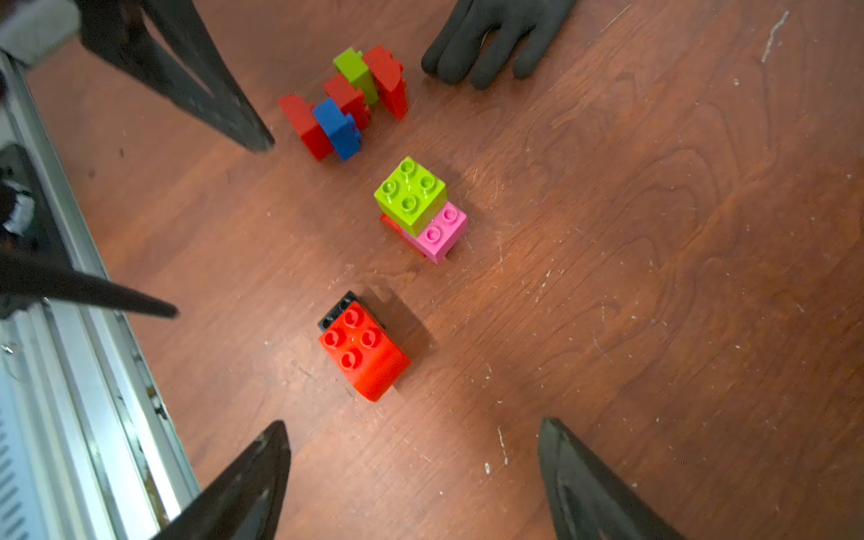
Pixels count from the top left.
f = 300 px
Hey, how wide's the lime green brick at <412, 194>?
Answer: 34mm
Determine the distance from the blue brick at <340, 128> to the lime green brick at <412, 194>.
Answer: 101mm
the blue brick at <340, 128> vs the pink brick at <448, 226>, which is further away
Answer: the blue brick
